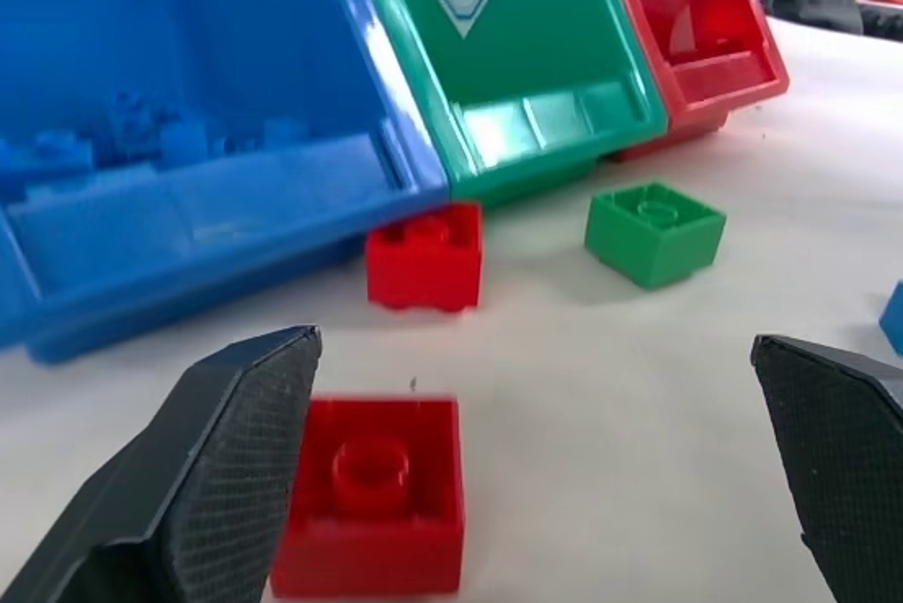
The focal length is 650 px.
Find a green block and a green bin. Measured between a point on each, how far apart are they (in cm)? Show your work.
Green block: at (655, 236), depth ≈ 20.5 cm
Green bin: at (518, 123), depth ≈ 22.4 cm
Offset in the image plane ≈ 6.0 cm
Depth offset = 22.4 − 20.5 = 1.9 cm
Distance = √(offset in the image plane² + depth offset²) = √(6.0² + 1.9²) = 6.3 cm
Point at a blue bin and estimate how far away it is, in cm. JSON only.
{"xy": [198, 126], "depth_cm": 22.5}
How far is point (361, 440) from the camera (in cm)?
12.1
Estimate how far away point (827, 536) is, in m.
0.081
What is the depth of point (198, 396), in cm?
7.2
